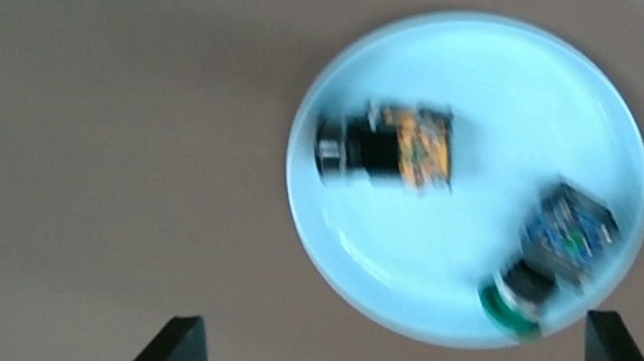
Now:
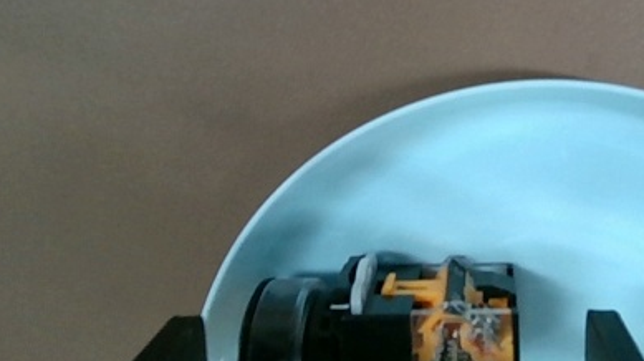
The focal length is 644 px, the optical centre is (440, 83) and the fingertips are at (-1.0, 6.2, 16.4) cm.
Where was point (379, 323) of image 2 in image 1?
[384, 136]
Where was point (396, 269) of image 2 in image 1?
[391, 108]
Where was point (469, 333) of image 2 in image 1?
[428, 142]
